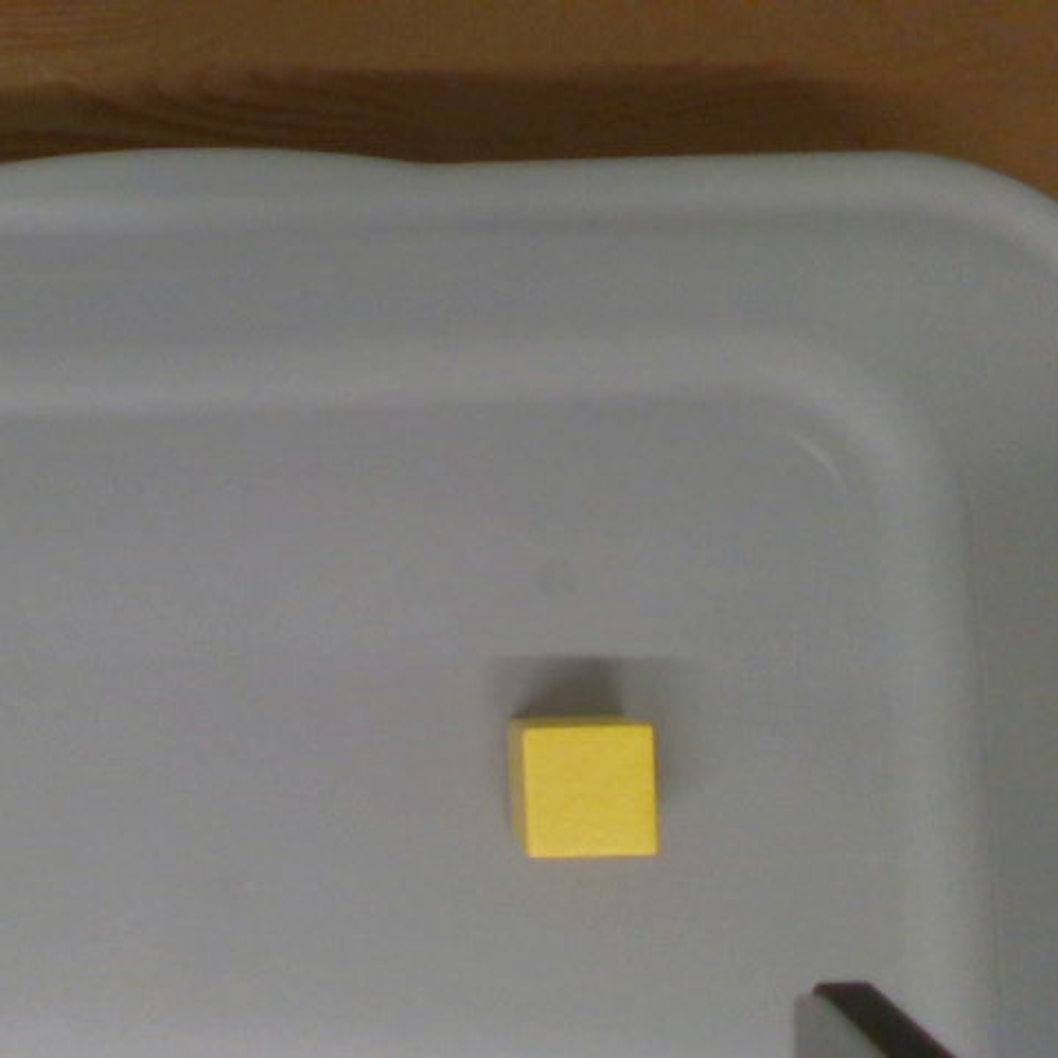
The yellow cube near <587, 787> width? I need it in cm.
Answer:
4.7 centimeters
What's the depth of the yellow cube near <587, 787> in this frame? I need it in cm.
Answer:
44.5 centimeters
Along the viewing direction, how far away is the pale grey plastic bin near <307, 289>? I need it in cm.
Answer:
49.0 centimeters
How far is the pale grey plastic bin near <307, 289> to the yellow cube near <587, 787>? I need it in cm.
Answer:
20.2 centimeters
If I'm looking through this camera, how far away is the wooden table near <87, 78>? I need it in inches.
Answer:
19.7 inches
